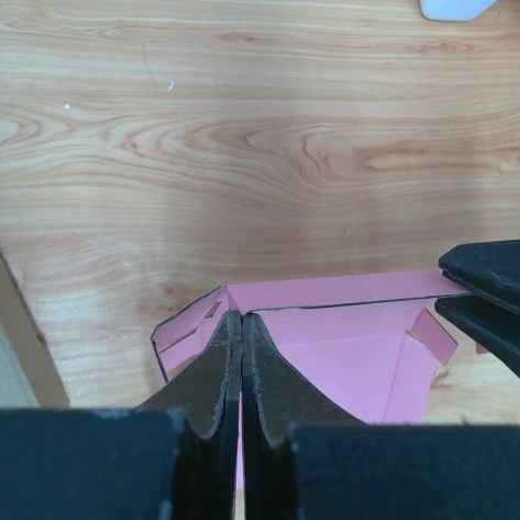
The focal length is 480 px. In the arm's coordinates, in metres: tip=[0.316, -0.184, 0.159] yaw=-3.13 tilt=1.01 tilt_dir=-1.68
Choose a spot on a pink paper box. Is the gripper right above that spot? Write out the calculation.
Pink paper box: pixel (368, 307)
Where the gripper would land: (196, 318)
Error right in the picture ≈ 0.046 m
Error up in the picture ≈ 0.005 m
Picture right, in the arm's axes = (cos(yaw), sin(yaw)) = (cos(-3.13), sin(-3.13)) = (-1.000, -0.012)
Picture up, in the arm's axes = (-sin(yaw), cos(yaw)) = (0.012, -1.000)
Move = error right × picture right + error up × picture up = 0.046 × (-1.000, -0.012) + 0.005 × (0.012, -1.000) = (-0.046, -0.006) m
New position = tip + move = (0.316, -0.184) + (-0.046, -0.006) = (0.270, -0.190) m
Length of the move = √((-0.046)² + (-0.006)²) = 0.046 m
Lined up (within 0.02 m)? 0.046 ≥ 0.02, so no
